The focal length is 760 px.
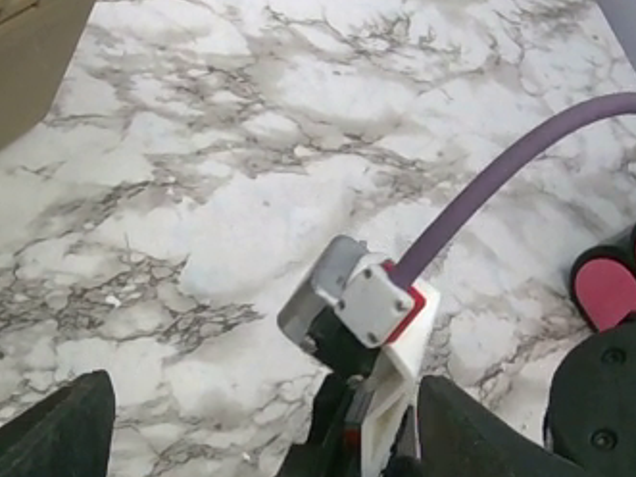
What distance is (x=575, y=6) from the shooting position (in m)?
0.85

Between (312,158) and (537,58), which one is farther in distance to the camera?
(537,58)

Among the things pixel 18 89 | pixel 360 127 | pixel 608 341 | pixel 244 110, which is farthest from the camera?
pixel 360 127

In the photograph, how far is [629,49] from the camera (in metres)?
0.88

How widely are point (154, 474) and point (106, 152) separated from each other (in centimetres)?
19.6

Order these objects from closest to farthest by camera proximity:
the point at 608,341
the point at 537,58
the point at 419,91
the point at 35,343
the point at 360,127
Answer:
the point at 608,341 < the point at 35,343 < the point at 360,127 < the point at 419,91 < the point at 537,58

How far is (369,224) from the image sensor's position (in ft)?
1.77

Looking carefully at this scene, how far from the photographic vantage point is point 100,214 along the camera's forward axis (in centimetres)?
43.7

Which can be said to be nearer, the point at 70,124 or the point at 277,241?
the point at 70,124

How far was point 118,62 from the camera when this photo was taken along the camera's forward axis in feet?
1.64

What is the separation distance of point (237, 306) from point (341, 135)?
6.99 inches

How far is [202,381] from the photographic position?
41.7cm

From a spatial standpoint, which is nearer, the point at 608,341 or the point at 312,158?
the point at 608,341

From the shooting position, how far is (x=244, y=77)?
54.9cm

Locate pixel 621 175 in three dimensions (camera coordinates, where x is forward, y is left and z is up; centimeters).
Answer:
(73.4, -29.1, 5.9)

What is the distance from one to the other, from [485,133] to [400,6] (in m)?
0.14

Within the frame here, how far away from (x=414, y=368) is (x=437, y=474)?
105 millimetres

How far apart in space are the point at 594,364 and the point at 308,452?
0.335ft

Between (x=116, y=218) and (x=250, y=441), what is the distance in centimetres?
15.1

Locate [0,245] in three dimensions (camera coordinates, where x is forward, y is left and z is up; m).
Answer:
(0.398, 0.170, -0.004)

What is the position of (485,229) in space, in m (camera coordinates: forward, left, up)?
(0.598, -0.131, 0.006)

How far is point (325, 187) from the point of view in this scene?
1.759 ft

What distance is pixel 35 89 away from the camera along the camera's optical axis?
38.2 centimetres
